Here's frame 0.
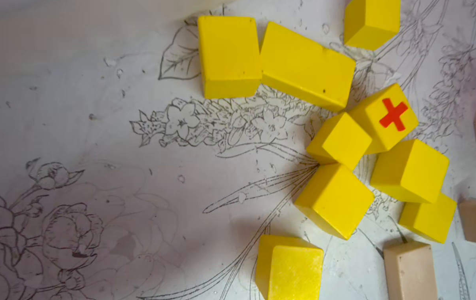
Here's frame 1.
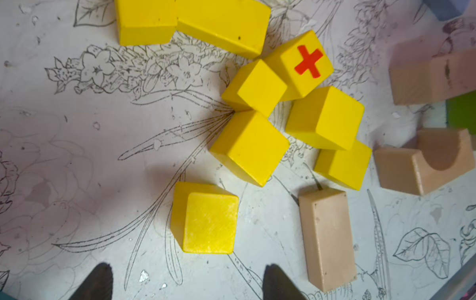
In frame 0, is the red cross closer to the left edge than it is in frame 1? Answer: No.
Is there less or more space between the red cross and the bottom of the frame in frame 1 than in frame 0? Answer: More.
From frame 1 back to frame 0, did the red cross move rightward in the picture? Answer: Yes.
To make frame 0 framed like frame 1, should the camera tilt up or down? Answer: Down.
